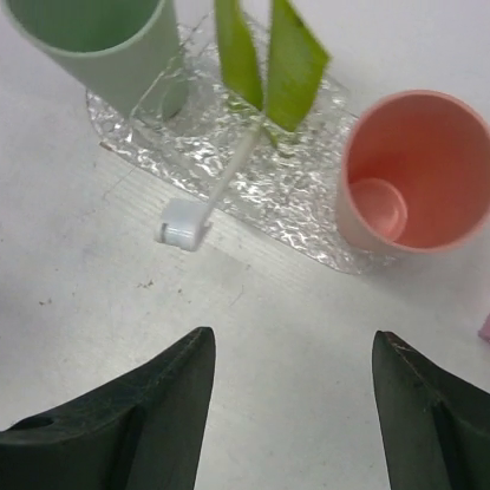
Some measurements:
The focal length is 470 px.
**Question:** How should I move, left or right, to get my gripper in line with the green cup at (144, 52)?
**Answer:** Left!

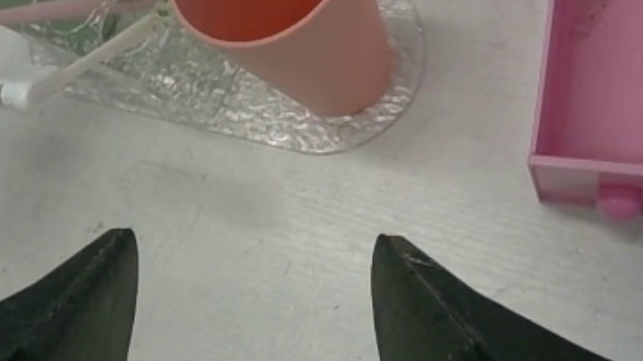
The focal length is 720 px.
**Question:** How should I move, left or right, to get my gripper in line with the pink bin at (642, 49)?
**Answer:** Right!

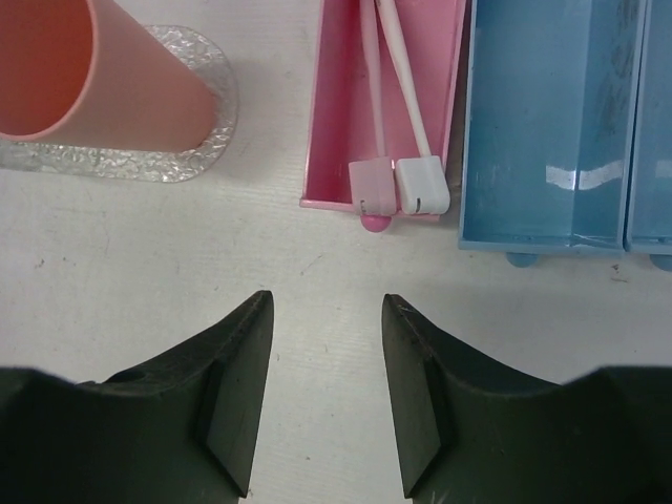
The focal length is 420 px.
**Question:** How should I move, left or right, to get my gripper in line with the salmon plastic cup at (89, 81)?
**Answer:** Left!

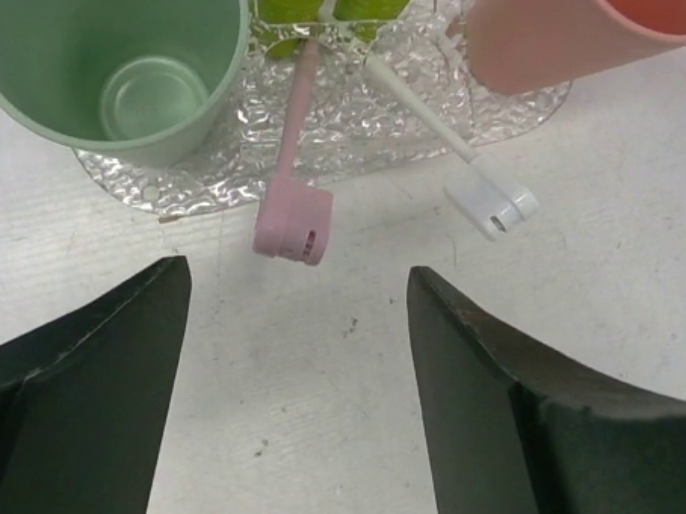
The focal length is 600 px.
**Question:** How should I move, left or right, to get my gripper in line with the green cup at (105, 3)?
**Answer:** Left!

